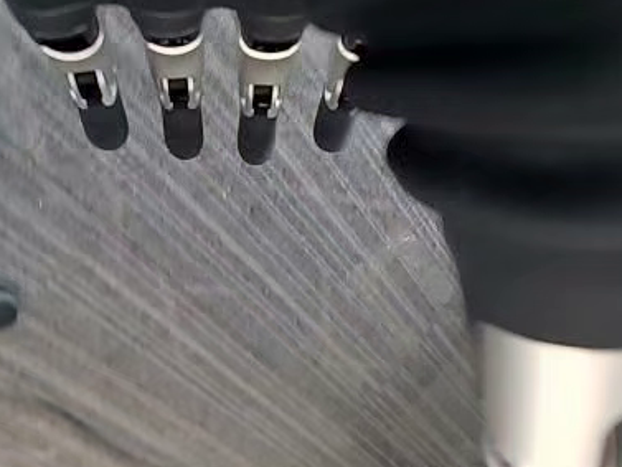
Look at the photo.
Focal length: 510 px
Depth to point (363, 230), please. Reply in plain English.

As far as I can tell, point (363, 230) is 87.4 cm from the camera.

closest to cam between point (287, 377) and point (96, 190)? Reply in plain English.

Looking at point (287, 377) and point (96, 190), the camera sits closer to point (96, 190).

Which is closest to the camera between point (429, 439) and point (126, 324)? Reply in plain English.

When point (429, 439) and point (126, 324) are compared by distance to the camera, the closer is point (126, 324).

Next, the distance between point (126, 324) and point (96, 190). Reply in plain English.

Point (126, 324) and point (96, 190) sit about 19.3 cm from each other.

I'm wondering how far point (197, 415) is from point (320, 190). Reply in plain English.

distance from point (320, 190) to point (197, 415) is roughly 40.8 cm

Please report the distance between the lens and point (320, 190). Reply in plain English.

The camera is separated from point (320, 190) by 80.5 cm.

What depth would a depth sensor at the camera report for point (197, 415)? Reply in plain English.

The depth of point (197, 415) is 80.5 cm.

